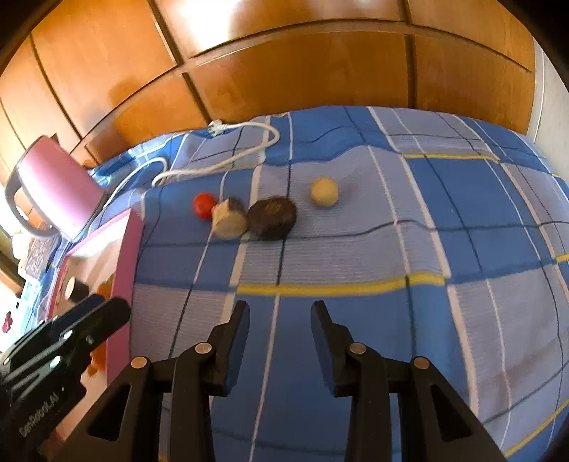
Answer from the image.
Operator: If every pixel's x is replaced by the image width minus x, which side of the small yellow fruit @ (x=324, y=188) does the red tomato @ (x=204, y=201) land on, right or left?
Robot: right
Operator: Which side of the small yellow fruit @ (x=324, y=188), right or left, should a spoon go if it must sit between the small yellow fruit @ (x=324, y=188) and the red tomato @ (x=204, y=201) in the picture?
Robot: left
